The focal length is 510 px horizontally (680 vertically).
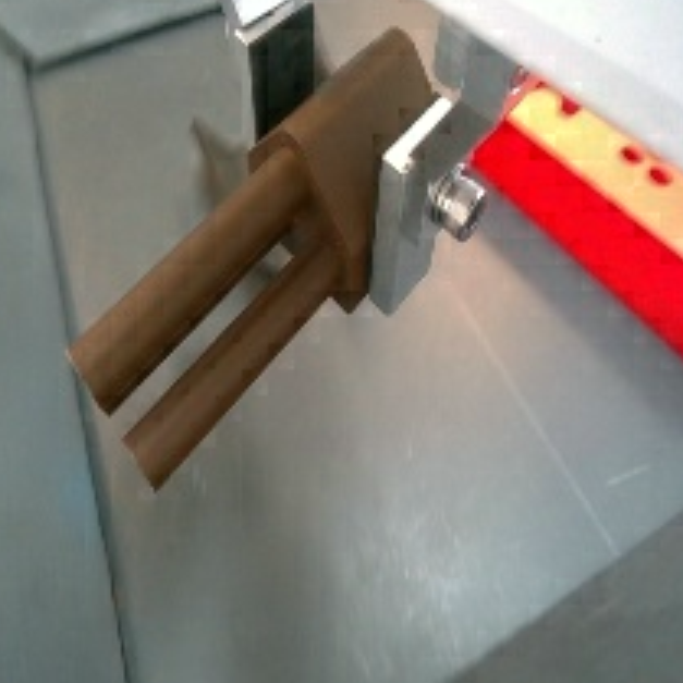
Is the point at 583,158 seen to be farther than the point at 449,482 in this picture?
Yes

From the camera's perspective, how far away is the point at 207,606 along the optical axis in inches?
10.40

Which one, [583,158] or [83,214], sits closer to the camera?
[583,158]

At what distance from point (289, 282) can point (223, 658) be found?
19.0 cm

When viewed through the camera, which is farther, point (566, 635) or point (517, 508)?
point (517, 508)

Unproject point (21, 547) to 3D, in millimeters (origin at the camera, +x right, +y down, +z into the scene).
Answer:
(-152, 74, 234)

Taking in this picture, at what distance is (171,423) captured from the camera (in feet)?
0.36

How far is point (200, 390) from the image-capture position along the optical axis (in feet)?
0.37

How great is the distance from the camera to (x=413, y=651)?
25.9 centimetres

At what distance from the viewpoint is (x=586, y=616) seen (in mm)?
252

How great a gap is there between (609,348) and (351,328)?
0.17 m

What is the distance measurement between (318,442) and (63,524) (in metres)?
0.14

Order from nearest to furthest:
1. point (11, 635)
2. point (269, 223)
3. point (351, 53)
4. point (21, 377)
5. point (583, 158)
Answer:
point (269, 223) < point (11, 635) < point (21, 377) < point (583, 158) < point (351, 53)

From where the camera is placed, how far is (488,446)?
12.20 inches

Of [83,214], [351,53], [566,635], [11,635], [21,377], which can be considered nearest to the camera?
[11,635]

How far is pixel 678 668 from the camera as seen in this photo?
0.701ft

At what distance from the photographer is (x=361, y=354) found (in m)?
0.34

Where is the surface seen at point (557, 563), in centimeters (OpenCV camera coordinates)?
(11.5, 8.9, 28.1)

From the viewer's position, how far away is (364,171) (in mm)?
120

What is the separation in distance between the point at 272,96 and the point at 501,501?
22.7 cm

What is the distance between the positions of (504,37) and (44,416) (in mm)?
291

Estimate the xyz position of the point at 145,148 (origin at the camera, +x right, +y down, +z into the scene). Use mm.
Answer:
(-167, -123, 419)

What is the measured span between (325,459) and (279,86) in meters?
0.20
